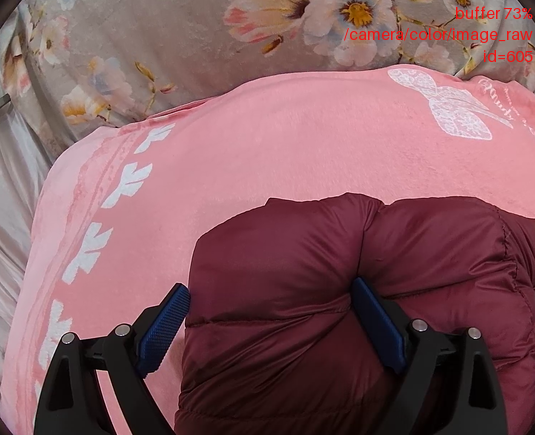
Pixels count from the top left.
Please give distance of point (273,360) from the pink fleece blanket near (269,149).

9.7 in

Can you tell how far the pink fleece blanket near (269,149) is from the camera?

10.9 in

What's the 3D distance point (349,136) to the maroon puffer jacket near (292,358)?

9.7 in

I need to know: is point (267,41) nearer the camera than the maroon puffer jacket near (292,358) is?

no

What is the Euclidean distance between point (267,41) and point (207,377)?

19.6 in

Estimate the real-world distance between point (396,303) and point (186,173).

12.0 in

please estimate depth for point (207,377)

3.2 in

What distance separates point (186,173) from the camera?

12.0 in

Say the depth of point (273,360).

3.3 in

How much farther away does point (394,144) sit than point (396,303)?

5.4 in

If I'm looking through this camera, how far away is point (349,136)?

9.7 in

